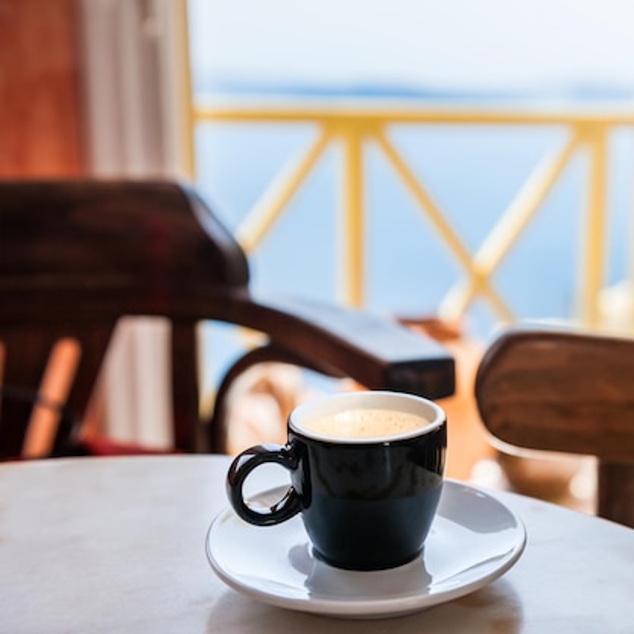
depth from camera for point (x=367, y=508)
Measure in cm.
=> 58.4 cm
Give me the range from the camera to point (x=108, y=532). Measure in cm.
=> 61.8 cm
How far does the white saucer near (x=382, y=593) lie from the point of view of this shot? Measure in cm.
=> 57.8 cm
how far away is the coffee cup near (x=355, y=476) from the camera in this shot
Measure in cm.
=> 58.4 cm
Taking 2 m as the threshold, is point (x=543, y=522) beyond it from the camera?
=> no
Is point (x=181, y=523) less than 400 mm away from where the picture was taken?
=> no
